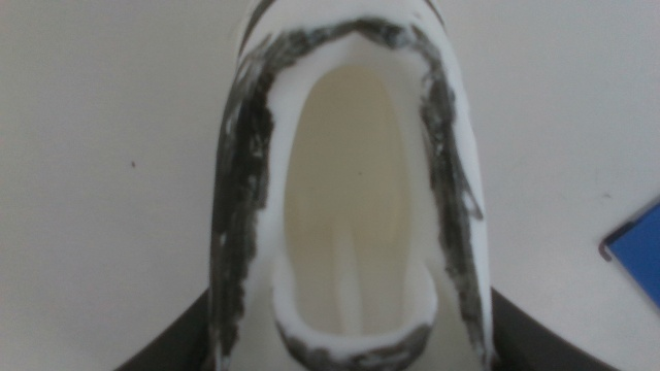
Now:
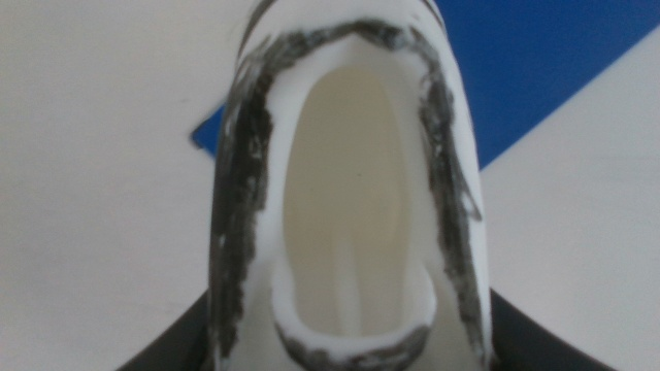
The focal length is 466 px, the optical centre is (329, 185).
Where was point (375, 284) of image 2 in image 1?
moved
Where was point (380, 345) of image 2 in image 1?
moved
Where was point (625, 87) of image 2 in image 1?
out of view
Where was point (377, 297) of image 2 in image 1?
moved
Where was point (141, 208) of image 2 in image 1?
hidden
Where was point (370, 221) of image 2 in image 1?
moved
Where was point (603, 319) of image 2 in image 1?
out of view
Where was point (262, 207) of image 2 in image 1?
moved
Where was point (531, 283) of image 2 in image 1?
out of view
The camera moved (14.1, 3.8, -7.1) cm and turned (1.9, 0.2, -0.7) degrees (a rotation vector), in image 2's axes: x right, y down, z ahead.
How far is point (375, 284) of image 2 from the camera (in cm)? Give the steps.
Match in image 1: it moved, so can't triangulate
Depth by eye ≈ 9.3 cm
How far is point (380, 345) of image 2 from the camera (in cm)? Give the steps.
Match in image 1: it moved, so can't triangulate
Depth by eye ≈ 7.7 cm
